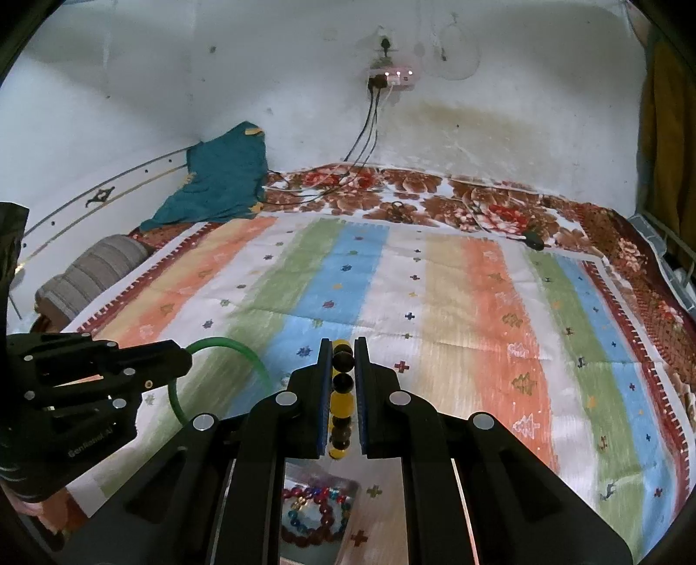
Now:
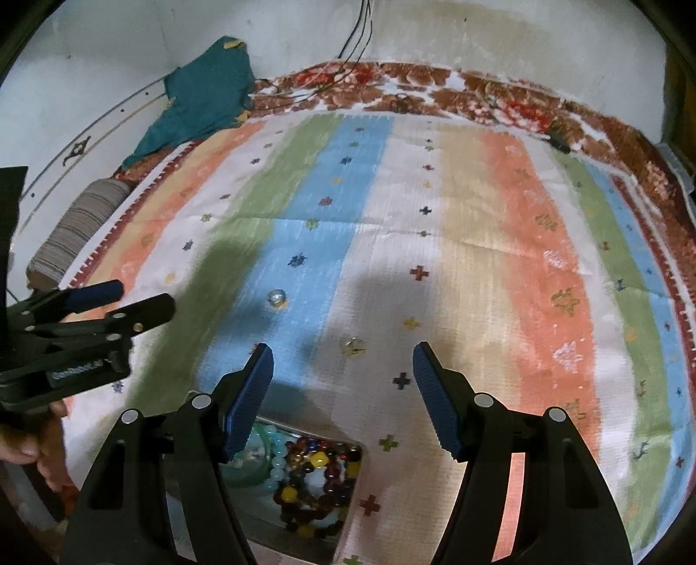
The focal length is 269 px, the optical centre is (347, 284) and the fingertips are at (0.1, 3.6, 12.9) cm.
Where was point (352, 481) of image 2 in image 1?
[345, 520]
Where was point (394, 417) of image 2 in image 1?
[379, 472]
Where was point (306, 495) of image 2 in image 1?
[304, 527]
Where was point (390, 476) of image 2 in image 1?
[376, 516]
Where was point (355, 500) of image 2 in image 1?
[347, 534]
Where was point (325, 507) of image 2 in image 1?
[320, 535]
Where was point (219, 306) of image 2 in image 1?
[235, 383]
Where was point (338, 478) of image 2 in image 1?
[333, 515]
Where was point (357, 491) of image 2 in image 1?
[349, 527]
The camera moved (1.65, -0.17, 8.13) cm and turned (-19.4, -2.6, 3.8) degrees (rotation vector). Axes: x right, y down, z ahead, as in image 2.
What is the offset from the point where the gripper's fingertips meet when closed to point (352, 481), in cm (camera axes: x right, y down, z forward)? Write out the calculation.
In image 1: (345, 520)
Lens distortion: too large to triangulate
Depth by eye ~ 16.9 cm
Right of the camera ~ 0.4 cm
Down from the camera ~ 15.5 cm
Offset = (right, down, depth) - fingertips = (0.4, 15.5, 16.9) - (0.1, 3.6, 12.9) = (0.3, 11.9, 4.0) cm
Between the fingers? no
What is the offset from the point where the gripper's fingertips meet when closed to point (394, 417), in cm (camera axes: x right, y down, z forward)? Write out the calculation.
In image 1: (379, 472)
Lens distortion: too large to triangulate
Depth by eye ~ 20.4 cm
Right of the camera ~ 4.0 cm
Down from the camera ~ 11.2 cm
Offset = (right, down, depth) - fingertips = (4.0, 11.2, 20.4) - (0.1, 3.6, 12.9) = (3.9, 7.6, 7.5) cm
Between the fingers? no
